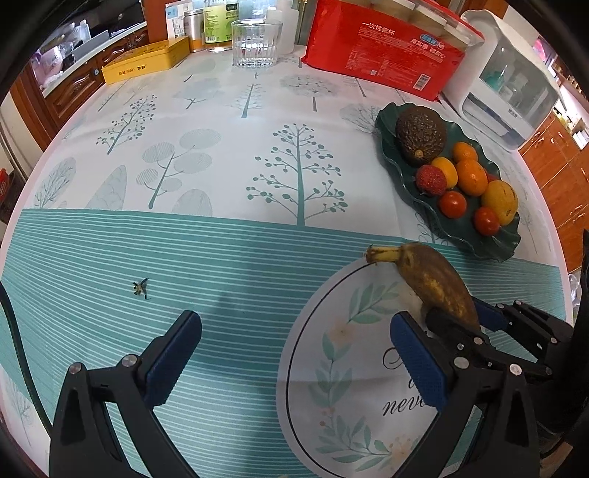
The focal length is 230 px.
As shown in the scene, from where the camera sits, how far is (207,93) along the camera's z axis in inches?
9.25

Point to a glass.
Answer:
[255,44]

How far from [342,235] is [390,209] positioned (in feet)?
0.192

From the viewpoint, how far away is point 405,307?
0.156m

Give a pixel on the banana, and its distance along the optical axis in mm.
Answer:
[430,279], 135 mm

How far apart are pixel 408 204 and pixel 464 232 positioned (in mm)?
70

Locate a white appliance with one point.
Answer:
[511,88]

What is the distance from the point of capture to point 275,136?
208mm

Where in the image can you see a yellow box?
(147, 61)

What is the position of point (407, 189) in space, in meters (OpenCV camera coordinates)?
(0.098, -0.051, 0.172)

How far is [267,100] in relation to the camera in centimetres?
23.6

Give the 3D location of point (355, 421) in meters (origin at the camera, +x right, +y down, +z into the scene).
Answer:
(0.043, 0.120, 0.119)

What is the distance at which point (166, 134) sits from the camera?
0.646ft

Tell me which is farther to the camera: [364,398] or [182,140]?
[182,140]

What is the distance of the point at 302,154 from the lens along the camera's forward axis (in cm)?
20.2

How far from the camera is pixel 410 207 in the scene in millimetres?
195

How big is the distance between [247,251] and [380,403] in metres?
0.148

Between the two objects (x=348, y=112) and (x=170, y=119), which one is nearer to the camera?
(x=170, y=119)

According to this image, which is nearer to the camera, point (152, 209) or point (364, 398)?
point (364, 398)

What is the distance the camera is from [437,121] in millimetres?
178

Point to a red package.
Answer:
[383, 55]

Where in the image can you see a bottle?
[217,26]

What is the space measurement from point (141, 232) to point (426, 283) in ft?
0.715
